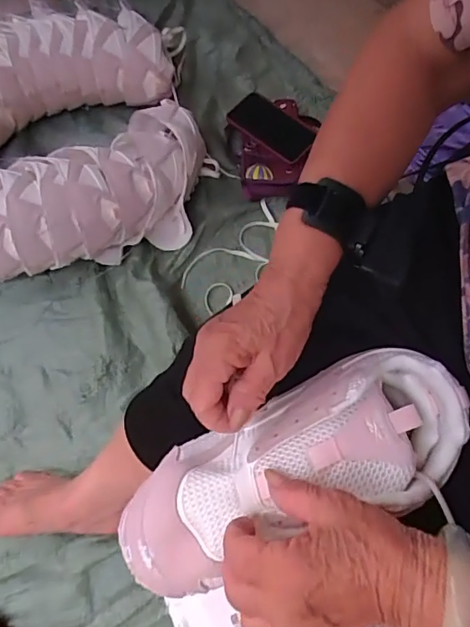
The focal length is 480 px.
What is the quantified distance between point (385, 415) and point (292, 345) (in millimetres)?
91

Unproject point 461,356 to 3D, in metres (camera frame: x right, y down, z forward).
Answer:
(0.184, 0.034, 0.377)

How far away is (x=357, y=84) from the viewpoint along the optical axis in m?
0.305

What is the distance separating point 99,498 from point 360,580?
0.447 metres

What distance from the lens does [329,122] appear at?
318 mm

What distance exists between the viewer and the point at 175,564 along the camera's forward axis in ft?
1.175

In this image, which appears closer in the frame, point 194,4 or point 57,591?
point 57,591

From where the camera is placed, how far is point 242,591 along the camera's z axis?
301 millimetres

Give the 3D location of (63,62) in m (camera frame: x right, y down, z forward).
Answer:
(-0.290, -0.428, 0.793)

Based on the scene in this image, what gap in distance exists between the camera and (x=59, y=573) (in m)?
0.703

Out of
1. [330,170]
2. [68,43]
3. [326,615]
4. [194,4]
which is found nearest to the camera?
[326,615]

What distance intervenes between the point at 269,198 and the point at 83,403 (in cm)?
43.5

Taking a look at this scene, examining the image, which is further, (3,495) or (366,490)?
(3,495)

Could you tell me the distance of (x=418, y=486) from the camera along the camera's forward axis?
1.109 ft

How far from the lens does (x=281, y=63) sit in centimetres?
88.4

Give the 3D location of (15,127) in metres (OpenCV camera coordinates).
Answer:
(-0.382, -0.330, 0.847)

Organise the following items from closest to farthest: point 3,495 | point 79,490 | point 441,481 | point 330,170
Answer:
point 330,170, point 441,481, point 79,490, point 3,495

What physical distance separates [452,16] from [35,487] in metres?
0.727

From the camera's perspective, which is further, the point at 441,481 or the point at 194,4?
the point at 194,4

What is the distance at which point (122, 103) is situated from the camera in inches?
34.12

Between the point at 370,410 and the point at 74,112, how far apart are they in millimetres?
801

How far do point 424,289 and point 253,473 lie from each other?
7.71 inches

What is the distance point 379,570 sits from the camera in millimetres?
264
